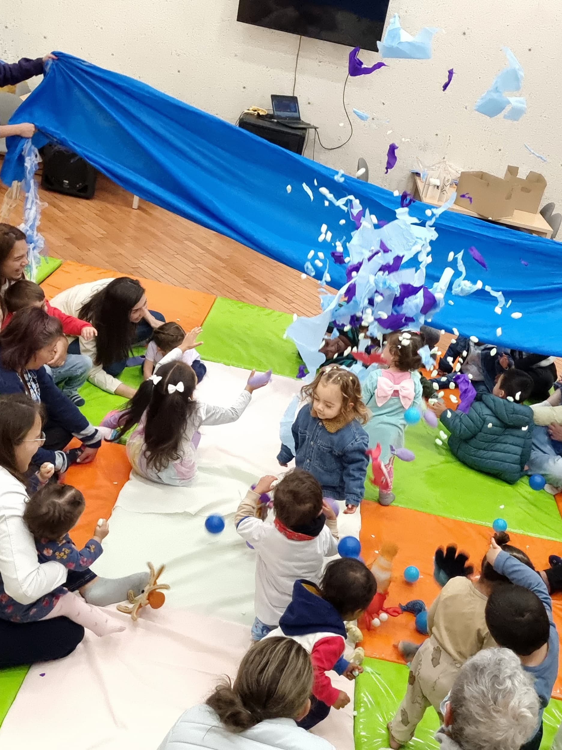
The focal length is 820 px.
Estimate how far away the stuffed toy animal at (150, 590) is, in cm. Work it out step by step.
Edges: (163, 563), (127, 614)
Real span ≈ 18.9 cm
Span in pixels = √((163 - 127)² + (614 - 563)²) = 62 px
Depth = focal length × real span / span in pixels = 820 × 18.9 / 62 = 250.0 cm
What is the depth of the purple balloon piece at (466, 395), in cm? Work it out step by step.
Edges: (462, 373), (467, 412)
Real span ≈ 18.9 cm
Span in pixels = √((467 - 462)² + (412 - 373)²) = 39 px
Depth = focal length × real span / span in pixels = 820 × 18.9 / 39 = 397.4 cm
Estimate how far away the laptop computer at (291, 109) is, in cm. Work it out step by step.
Edges: (271, 95), (315, 127)
Real span ≈ 42.9 cm
Span in pixels = √((315 - 271)² + (127 - 95)²) = 54 px
Depth = focal length × real span / span in pixels = 820 × 42.9 / 54 = 651.4 cm
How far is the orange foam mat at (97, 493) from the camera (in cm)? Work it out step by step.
Edges: (123, 444), (75, 543)
Real span ≈ 40.9 cm
Span in pixels = √((123 - 75)² + (543 - 444)²) = 110 px
Depth = focal length × real span / span in pixels = 820 × 40.9 / 110 = 304.9 cm
